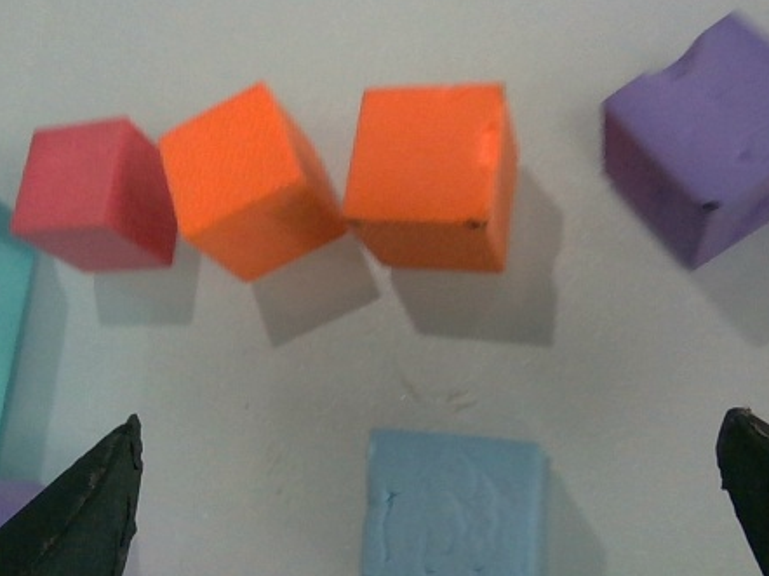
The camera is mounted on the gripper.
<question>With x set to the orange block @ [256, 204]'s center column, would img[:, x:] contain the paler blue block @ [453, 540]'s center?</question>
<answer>Yes</answer>
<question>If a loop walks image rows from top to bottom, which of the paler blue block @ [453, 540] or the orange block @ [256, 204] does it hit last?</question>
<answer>The paler blue block</answer>
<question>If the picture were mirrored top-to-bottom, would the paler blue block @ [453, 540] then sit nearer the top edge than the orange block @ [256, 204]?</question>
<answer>Yes</answer>
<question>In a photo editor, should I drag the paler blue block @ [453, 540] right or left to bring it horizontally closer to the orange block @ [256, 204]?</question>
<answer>Left</answer>
